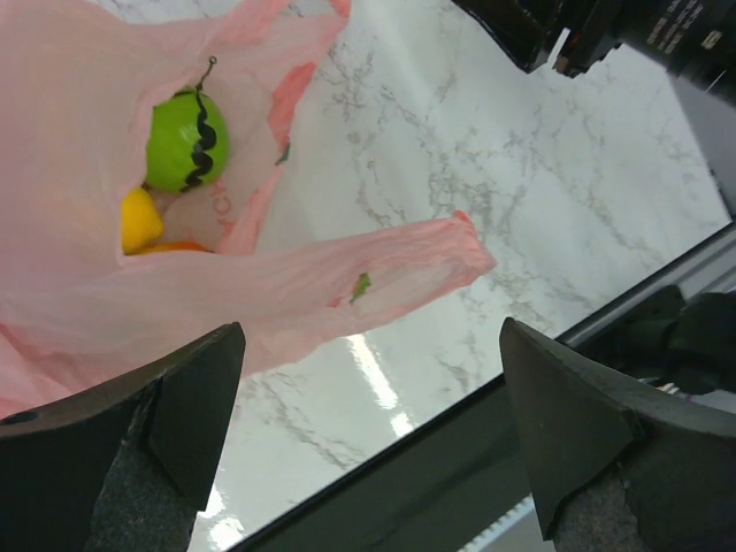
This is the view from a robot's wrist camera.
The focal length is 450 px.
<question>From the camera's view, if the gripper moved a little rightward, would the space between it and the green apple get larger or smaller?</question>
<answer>larger</answer>
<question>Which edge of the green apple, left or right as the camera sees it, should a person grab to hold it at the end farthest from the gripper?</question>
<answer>left</answer>
